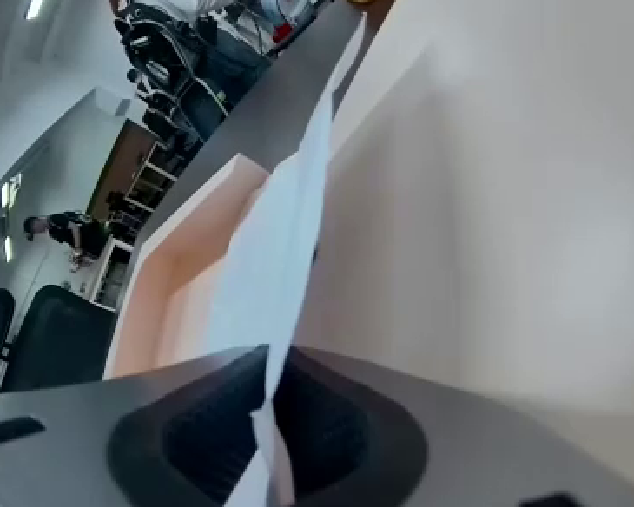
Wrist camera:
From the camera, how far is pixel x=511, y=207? Roughly 4.2 inches
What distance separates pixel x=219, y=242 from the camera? Roughly 10.6 inches
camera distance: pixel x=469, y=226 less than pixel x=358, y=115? Yes
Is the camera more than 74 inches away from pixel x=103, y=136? Yes
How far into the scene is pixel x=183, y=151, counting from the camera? Roughly 163.4 inches
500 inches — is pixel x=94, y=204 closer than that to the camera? Yes
